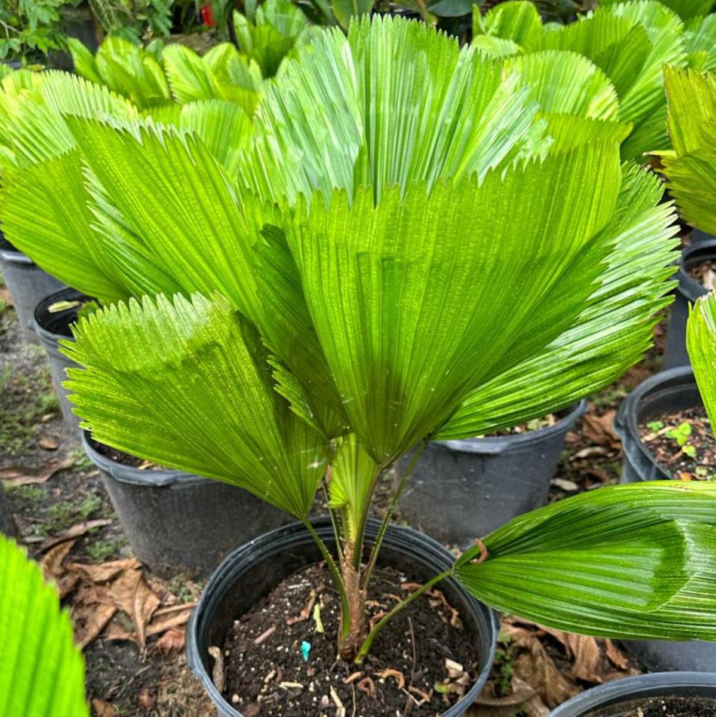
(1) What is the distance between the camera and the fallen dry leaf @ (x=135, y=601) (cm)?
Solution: 131.7 cm.
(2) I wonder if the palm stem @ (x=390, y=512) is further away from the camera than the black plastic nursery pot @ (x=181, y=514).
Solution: No.
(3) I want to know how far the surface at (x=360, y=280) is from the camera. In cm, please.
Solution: 74.1 cm.
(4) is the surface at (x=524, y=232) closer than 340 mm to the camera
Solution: No.
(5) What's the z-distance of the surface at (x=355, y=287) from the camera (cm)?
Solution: 74.5 cm.
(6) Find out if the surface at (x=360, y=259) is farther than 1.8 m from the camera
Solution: No.
